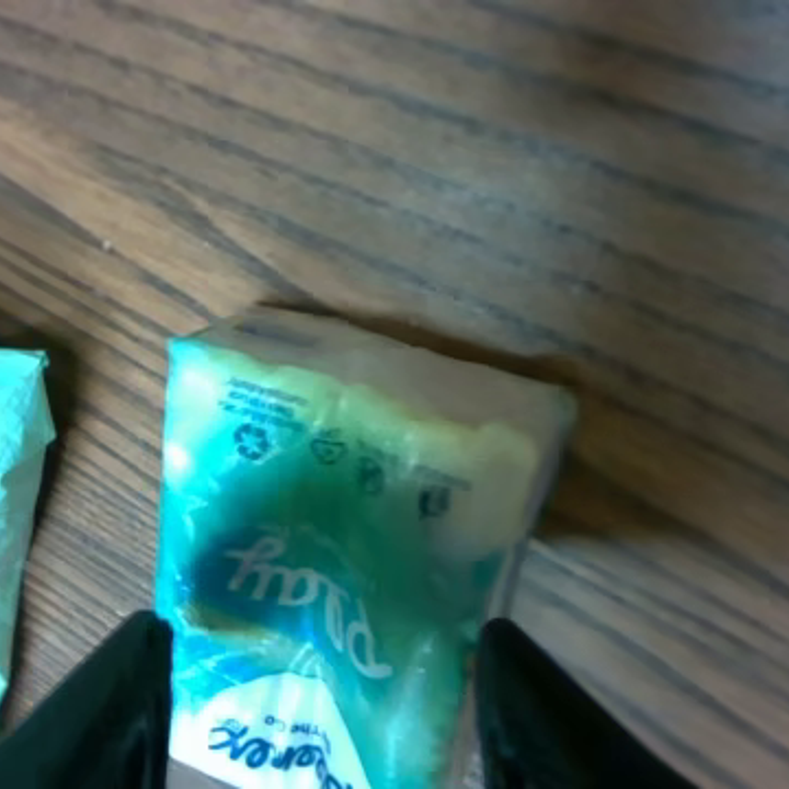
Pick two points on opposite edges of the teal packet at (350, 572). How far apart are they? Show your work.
Real size ≈ 4.5 cm
Opposite edges: (160, 515), (490, 615)
Apparent size = sqrt((490 - 160)^2 + (615 - 515)^2) = 345 px
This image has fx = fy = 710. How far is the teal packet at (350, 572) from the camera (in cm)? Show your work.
Distance from the camera = focal length * real size / apparent size = 710 * 4.5 / 345 = 9.3 cm
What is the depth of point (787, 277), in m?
0.087
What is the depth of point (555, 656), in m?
0.115
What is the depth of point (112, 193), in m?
0.116
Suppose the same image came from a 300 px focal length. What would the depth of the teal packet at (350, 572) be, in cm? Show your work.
Distance from the camera = focal length * real size / apparent size = 300 * 4.5 / 345 = 3.9 cm
